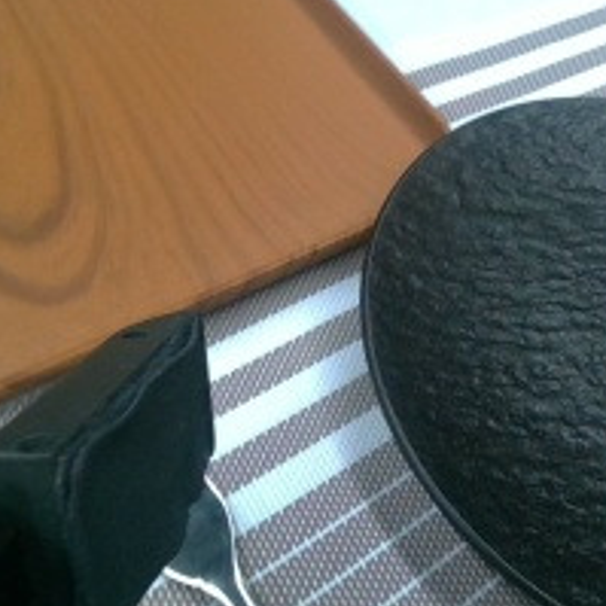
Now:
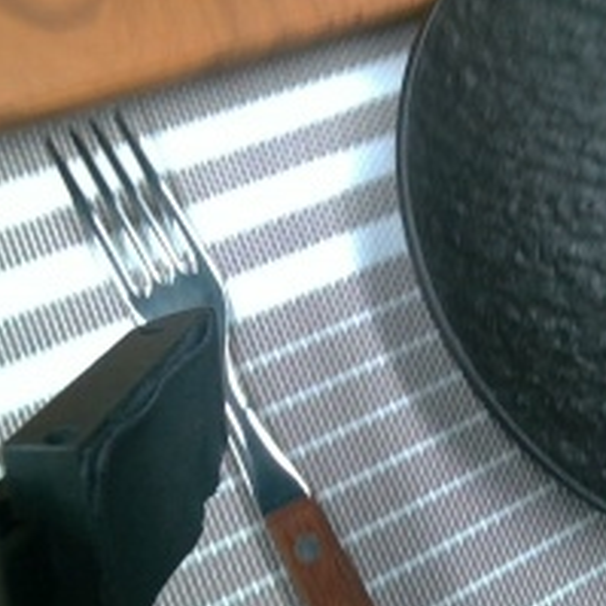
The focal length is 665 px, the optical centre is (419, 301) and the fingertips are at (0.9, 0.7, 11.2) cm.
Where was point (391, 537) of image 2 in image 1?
out of view
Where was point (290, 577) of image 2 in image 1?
out of view
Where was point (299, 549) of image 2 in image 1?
out of view
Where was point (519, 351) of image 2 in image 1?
[511, 508]
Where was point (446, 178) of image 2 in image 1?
[412, 366]
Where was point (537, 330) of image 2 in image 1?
[523, 486]
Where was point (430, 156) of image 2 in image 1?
[396, 350]
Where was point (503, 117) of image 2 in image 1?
[451, 307]
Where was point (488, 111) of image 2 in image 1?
[437, 305]
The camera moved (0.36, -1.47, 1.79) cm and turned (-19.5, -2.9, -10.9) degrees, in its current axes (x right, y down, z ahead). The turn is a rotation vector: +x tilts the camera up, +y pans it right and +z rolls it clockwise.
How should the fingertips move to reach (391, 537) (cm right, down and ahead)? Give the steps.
Match in image 1: out of view, so can't triangulate
Depth by eye: about 17.0 cm
Right of the camera = (x - centre x) * depth / focal length = (391 - 419) * 17.0 / 665 = -0.7 cm
Down from the camera = (y - centre y) * depth / focal length = (537 - 301) * 17.0 / 665 = 6.0 cm
Offset = (right, down, depth) - fingertips = (-0.7, 6.0, 17.0) - (0.9, 0.7, 11.2) = (-1.6, 5.3, 5.8) cm
Is that point where the fingertips would close? no
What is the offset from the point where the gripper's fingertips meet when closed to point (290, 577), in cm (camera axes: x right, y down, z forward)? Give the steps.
Match in image 1: out of view, so can't triangulate
Depth by eye: about 16.2 cm
Right of the camera = (x - centre x) * depth / focal length = (290 - 419) * 16.2 / 665 = -3.1 cm
Down from the camera = (y - centre y) * depth / focal length = (577 - 301) * 16.2 / 665 = 6.7 cm
Offset = (right, down, depth) - fingertips = (-3.1, 6.7, 16.2) - (0.9, 0.7, 11.2) = (-4.0, 6.0, 5.0) cm
Is that point where the fingertips would close? no
